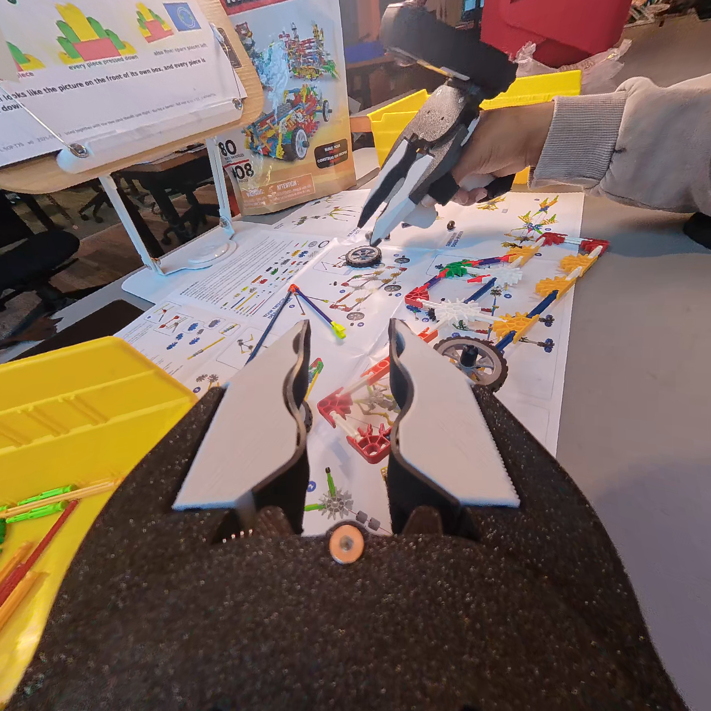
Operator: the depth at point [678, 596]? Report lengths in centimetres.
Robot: Approx. 13.0 centimetres.
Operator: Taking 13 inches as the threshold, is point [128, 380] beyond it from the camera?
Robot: No.
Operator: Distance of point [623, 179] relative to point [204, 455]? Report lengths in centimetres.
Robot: Approx. 41.4 centimetres.
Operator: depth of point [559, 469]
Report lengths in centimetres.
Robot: Approx. 7.0 centimetres.
